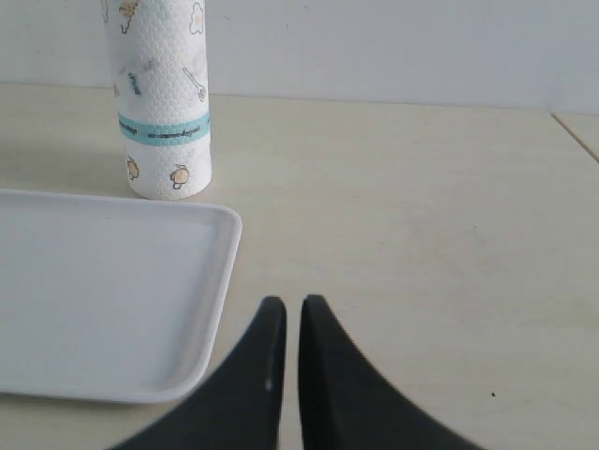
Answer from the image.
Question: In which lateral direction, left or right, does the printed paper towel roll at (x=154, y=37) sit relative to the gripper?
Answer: left

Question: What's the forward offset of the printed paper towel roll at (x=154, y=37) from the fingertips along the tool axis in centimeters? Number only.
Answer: 28.6

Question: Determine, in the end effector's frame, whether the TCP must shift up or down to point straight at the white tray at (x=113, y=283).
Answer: down

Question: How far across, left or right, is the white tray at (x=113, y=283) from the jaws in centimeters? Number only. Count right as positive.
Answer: -13.8

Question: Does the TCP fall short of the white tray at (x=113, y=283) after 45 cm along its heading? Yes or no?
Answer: No

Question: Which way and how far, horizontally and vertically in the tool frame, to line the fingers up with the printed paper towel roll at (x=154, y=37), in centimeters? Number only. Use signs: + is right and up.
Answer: [-10.8, 6.8]

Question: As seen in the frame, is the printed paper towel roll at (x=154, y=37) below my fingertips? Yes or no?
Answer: No

